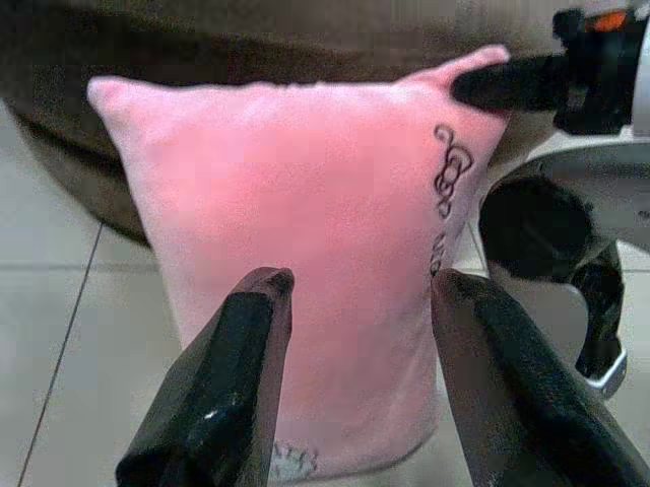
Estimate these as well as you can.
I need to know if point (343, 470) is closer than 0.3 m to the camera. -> No
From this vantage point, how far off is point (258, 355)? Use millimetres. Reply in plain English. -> The depth of point (258, 355) is 65 mm.
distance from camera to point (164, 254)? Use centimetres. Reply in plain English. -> In this image, the depth of point (164, 254) is roughly 29.6 cm.
